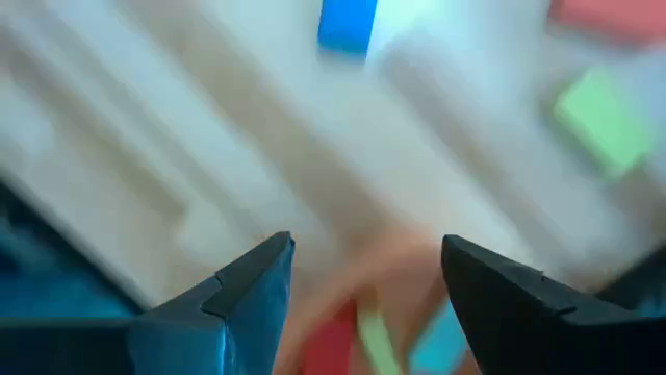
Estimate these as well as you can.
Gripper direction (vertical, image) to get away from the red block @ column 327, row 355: up.
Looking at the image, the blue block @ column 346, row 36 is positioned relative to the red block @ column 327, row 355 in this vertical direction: up.
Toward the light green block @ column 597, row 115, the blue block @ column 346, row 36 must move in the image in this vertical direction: down.
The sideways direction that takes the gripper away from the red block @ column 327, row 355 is right.
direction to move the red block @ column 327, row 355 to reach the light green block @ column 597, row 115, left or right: right
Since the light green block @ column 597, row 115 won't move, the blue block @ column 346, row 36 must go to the right in the image to meet it.
